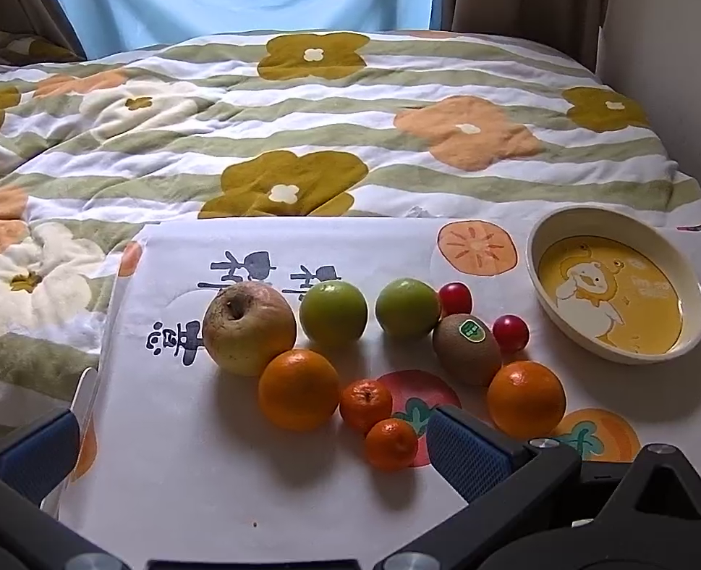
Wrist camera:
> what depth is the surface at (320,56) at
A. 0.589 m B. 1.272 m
B
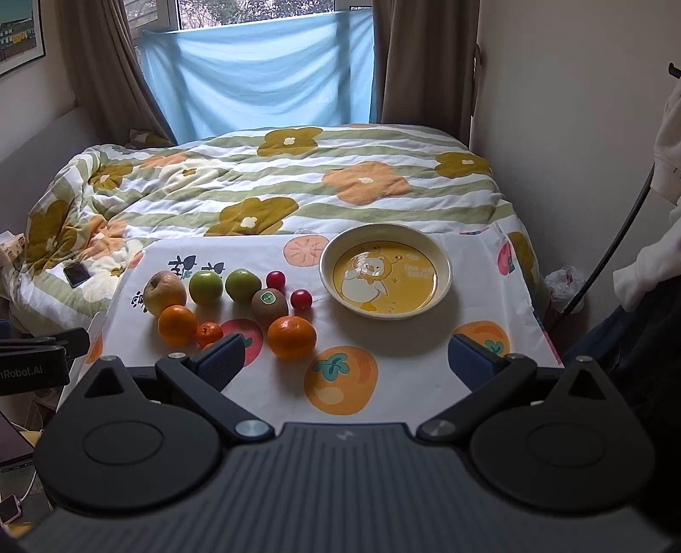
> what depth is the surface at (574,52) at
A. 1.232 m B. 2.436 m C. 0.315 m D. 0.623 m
D
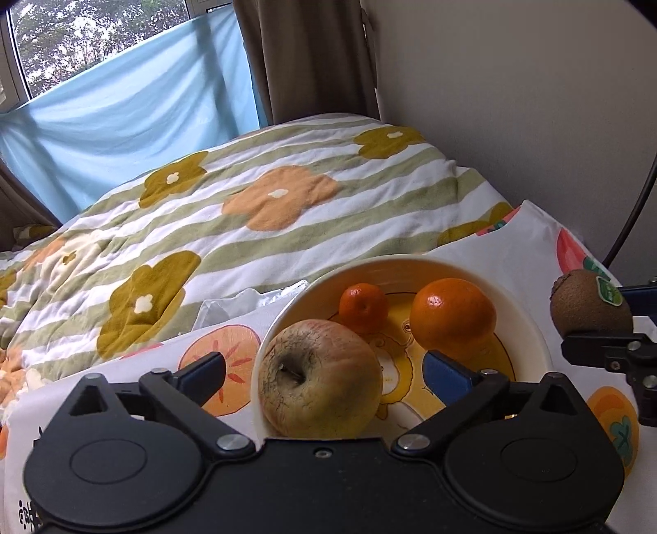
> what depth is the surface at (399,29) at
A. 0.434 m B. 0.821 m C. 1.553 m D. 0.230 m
B
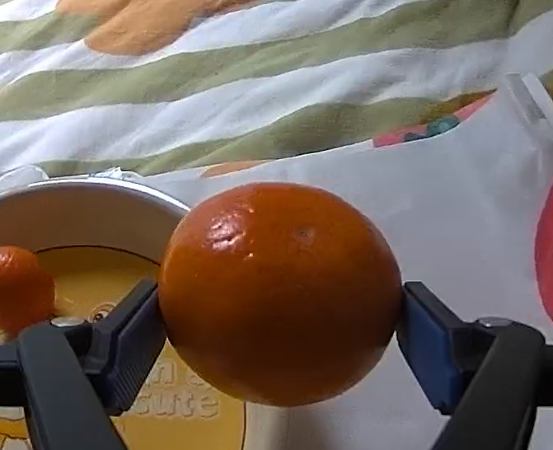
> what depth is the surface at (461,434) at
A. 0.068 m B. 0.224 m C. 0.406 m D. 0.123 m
A
